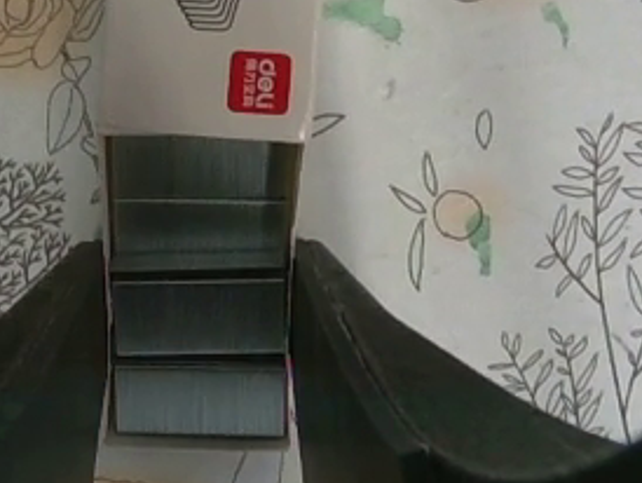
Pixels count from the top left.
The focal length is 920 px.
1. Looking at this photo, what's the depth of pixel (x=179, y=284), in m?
Somewhere near 0.138 m.
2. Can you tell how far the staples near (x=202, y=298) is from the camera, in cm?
Looks like 13.9 cm.
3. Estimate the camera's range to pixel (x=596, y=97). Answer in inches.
The depth is 5.9 in.
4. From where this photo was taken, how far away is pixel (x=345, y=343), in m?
The depth is 0.101 m.
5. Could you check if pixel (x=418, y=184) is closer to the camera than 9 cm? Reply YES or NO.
NO
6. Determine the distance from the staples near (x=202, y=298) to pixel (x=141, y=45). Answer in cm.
3.9 cm or so.
